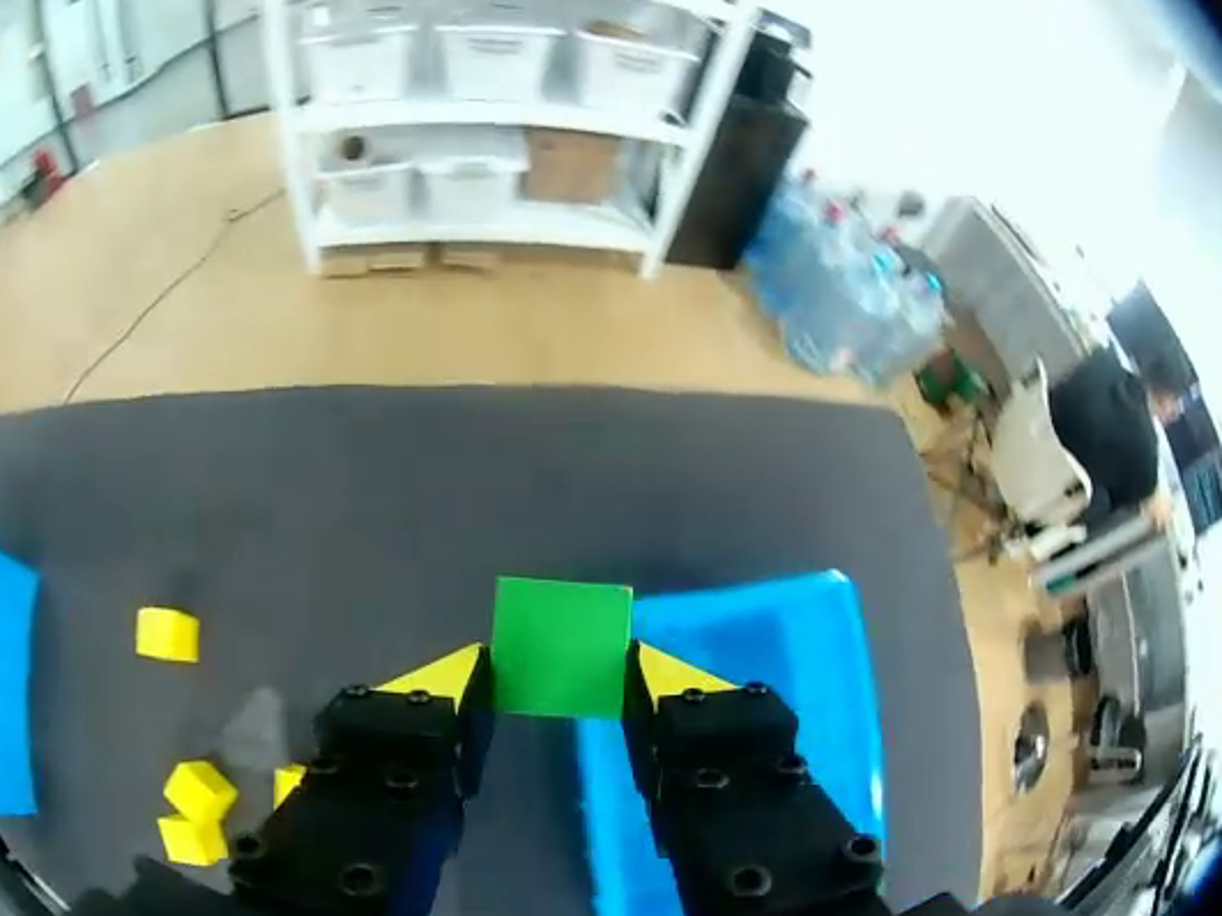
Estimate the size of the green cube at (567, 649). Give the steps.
Real size ≈ 3.5 cm
Edge pixels: (491, 644), (624, 654)
Apparent size = √((624 − 491)² + (654 − 644)²) = 133 px
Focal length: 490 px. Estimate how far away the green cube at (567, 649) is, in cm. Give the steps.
Depth = focal length × real size / apparent size = 490 × 3.5 / 133 = 12.9 cm
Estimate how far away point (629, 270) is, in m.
1.540
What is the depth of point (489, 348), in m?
1.308
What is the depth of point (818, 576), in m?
0.252
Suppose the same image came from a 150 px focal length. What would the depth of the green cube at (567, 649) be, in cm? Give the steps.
Depth = focal length × real size / apparent size = 150 × 3.5 / 133 = 3.9 cm
